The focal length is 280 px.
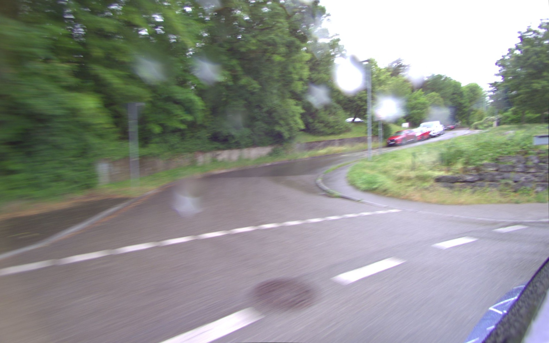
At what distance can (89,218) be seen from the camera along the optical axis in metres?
5.99

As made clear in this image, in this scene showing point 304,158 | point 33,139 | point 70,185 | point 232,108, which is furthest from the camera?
point 304,158

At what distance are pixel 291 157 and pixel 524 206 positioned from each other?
1603 centimetres

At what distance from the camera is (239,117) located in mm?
23638

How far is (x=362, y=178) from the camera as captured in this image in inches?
513

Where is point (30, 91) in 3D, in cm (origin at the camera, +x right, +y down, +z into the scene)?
(-522, -161, 617)

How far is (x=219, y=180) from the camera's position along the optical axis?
46.7ft

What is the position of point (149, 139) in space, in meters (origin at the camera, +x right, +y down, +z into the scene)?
(-6.18, -1.44, 14.48)

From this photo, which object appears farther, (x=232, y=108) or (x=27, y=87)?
(x=232, y=108)

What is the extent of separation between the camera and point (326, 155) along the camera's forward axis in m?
26.6

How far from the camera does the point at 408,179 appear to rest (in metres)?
11.8

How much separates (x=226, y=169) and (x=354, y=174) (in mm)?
8453

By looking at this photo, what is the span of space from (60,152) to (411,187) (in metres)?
11.9

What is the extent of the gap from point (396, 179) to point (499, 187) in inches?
165

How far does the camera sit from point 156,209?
7399 millimetres

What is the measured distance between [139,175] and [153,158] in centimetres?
183

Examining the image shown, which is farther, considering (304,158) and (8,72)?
(304,158)

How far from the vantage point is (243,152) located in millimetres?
22467

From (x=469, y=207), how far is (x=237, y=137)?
1564cm

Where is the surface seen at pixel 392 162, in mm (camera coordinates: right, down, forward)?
(5663, -244, 13262)

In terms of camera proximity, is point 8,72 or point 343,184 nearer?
point 8,72

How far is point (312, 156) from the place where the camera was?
25.9 meters

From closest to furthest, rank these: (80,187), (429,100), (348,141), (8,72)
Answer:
1. (8,72)
2. (80,187)
3. (348,141)
4. (429,100)
